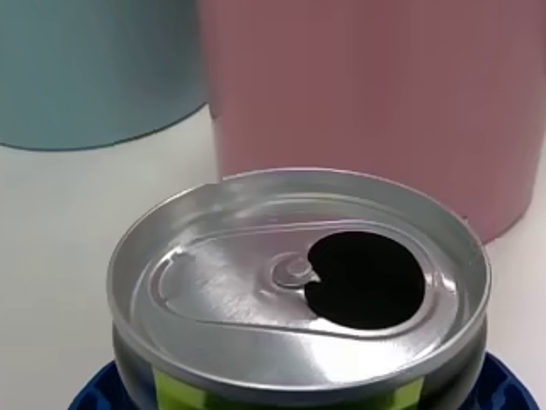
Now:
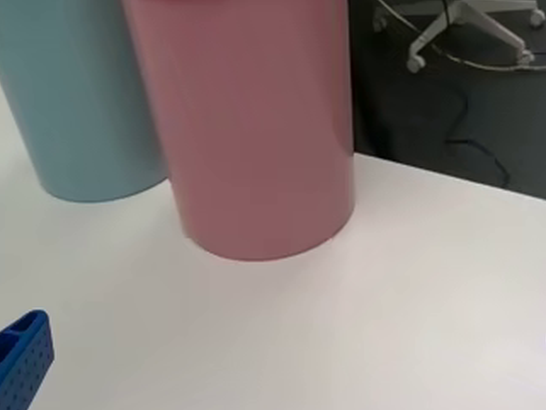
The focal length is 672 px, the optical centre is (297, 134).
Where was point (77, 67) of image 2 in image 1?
out of view
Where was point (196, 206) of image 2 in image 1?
[275, 149]
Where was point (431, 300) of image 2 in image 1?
out of view
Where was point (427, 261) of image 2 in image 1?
out of view
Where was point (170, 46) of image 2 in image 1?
out of view
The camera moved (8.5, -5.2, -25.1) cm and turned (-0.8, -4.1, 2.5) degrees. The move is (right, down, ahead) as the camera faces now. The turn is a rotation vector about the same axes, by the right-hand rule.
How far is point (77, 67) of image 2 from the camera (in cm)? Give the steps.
Match in image 1: out of view, so can't triangulate
Depth by eye ≈ 52.1 cm
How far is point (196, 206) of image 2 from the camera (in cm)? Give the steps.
Match in image 1: (275, 149)
Lens distortion: small
With the camera's turn undone = (275, 149) rotated by (0.8, 4.1, -2.5) degrees = (324, 140)
Shift in x = 324 − 196 = 128 px
Pixels from centre = 324 − 297 = 27 px
Depth = (focal length × move right − pixels from centre × move ahead) ÷ shift = (672 × 8.5 − 27 × (-25.1)) ÷ 128 = (5712 − (-677.7)) ÷ 128 = 6389.7 ÷ 128 = 49.9 cm
